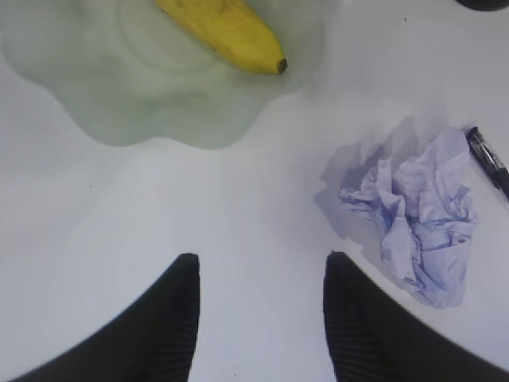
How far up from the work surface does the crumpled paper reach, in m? 0.061 m
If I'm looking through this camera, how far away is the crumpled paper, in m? 0.262 m
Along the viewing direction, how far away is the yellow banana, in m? 0.253 m
